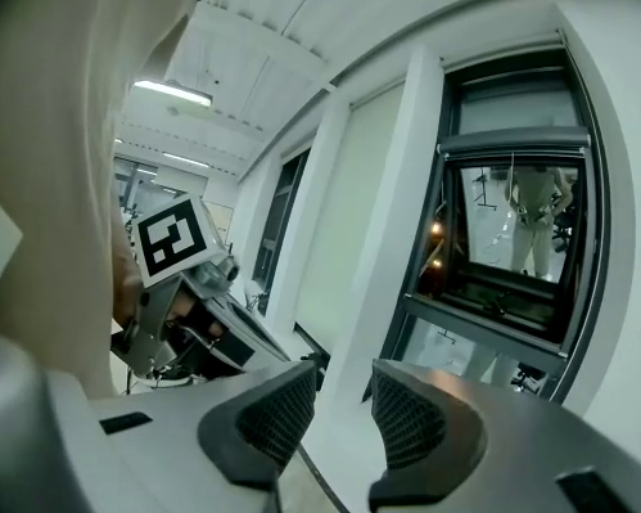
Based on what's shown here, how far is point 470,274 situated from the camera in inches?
45.86

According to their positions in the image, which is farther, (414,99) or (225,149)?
(225,149)

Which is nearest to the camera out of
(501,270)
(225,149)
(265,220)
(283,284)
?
(501,270)

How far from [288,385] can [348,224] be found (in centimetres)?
122.5

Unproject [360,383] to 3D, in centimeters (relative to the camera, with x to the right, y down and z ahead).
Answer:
(19.1, 64.3, 85.4)

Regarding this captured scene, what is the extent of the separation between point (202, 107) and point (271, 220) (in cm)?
220.1

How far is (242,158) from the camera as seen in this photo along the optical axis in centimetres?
460.6

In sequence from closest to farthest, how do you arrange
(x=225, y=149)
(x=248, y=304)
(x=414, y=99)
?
(x=414, y=99)
(x=248, y=304)
(x=225, y=149)

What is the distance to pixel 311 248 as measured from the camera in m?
1.58

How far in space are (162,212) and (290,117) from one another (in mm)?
2707

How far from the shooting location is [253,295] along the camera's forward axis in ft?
7.03

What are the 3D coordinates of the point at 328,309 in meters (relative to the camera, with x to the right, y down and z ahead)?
(0.048, 0.346, 1.246)

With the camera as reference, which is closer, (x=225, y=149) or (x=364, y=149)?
(x=364, y=149)

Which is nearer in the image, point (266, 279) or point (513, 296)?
point (513, 296)

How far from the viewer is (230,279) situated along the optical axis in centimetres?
20.6

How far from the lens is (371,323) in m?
0.81

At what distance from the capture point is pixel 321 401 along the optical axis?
2.643 ft

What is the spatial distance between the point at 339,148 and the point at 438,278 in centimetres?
133.4

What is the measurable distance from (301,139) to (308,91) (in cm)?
79.7

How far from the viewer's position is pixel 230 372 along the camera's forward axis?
0.547 feet

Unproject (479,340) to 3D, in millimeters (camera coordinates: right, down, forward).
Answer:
(616, 324, 573)

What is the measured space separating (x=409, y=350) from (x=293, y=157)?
2704 millimetres

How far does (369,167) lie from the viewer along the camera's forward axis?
3.941ft
